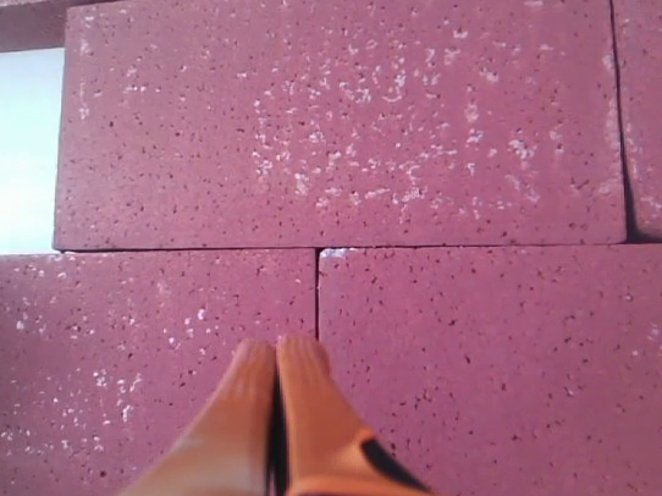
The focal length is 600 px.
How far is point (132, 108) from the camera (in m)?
0.278
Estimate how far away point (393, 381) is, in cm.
22.9
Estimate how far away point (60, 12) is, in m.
0.305
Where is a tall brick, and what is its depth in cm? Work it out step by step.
Location: (412, 103)
Edge pixels: (63, 105), (614, 98)
Apparent span = sqrt((614 - 63)^2 + (105 - 98)^2) = 551 px
Physical span: about 23.5 cm
Depth = focal length * physical span / apparent span = 600 * 23.5 / 551 = 25.6 cm
